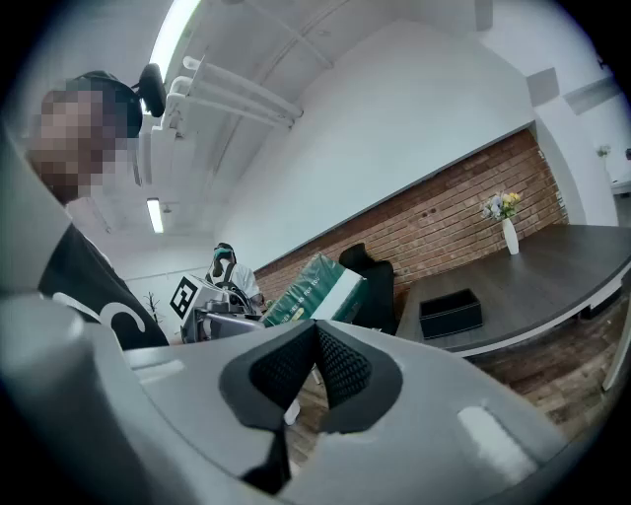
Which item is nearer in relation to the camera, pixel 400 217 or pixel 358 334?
pixel 358 334

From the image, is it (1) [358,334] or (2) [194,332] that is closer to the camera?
(1) [358,334]

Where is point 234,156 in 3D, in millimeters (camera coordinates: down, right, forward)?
(-1357, -1190, 1787)

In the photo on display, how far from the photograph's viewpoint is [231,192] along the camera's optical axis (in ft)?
8.078

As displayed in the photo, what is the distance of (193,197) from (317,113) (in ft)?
8.409

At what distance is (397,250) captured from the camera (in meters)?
1.075

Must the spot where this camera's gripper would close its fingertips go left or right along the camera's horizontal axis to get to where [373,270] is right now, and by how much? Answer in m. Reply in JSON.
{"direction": "right", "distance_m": 0.443}

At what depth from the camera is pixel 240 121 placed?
4.449ft

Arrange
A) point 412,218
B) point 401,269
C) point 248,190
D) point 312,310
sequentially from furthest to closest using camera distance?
point 248,190, point 401,269, point 412,218, point 312,310

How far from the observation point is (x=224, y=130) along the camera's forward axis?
1417 mm

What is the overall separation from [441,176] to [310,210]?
3.674ft

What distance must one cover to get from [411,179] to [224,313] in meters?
1.150

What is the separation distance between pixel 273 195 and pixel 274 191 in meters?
0.049

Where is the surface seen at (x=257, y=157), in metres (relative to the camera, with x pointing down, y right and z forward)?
(-1.318, -0.832, 1.838)

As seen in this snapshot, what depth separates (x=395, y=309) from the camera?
1.128 metres

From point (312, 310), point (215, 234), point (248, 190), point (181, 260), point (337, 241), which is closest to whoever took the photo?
point (312, 310)

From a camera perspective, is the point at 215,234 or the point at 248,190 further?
the point at 215,234

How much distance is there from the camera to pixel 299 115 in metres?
1.302

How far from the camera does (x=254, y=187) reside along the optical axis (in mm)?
1949

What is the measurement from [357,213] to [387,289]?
61.3cm

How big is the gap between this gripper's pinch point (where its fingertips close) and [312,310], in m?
0.036

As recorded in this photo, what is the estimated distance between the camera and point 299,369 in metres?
0.083

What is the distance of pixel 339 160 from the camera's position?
1.129 metres

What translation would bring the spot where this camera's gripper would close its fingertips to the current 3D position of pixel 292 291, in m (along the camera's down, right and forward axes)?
(-0.007, -0.020, 0.055)

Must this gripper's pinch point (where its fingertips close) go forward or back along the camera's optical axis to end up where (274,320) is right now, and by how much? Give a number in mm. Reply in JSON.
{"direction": "forward", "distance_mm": 49}

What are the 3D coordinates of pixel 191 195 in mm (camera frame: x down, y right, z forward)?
(-995, -2284, 2172)

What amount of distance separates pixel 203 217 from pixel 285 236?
8.243ft
